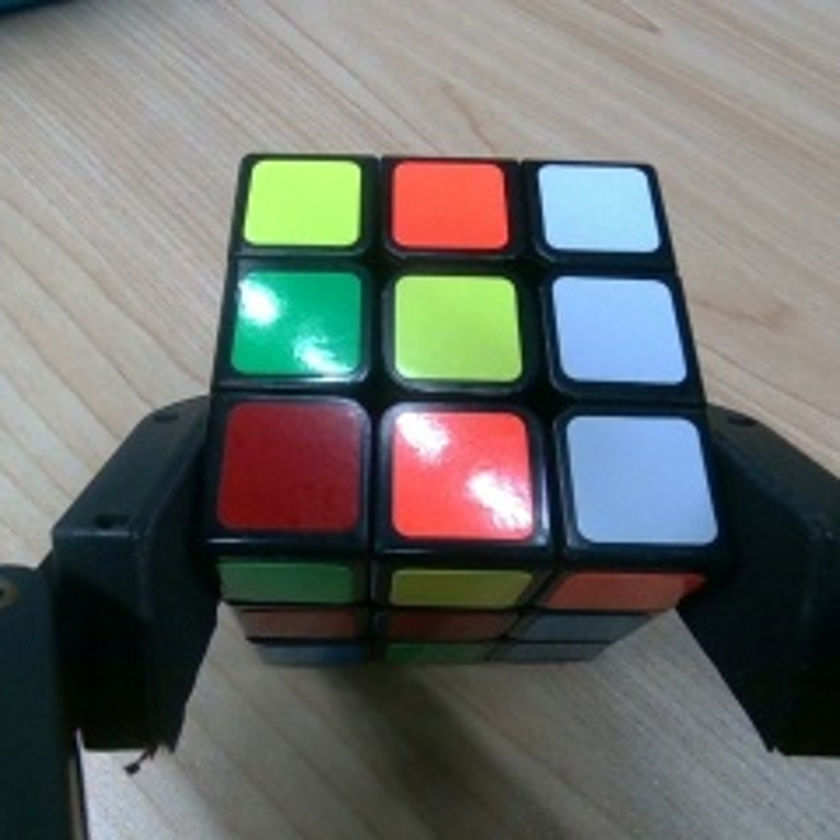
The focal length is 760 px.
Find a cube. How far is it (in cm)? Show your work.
Pixel: (456, 334)
Endpoints: (215, 409), (701, 409)
Size in pixels = 701 − 215 = 486 px
Real size ≈ 4.7 cm
Distance = focal length × real size ÷ size in pixels = 760 × 4.7 ÷ 486 = 7.3 cm
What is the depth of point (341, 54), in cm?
19.6
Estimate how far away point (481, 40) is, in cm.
19.9
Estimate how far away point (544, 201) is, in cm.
8.4
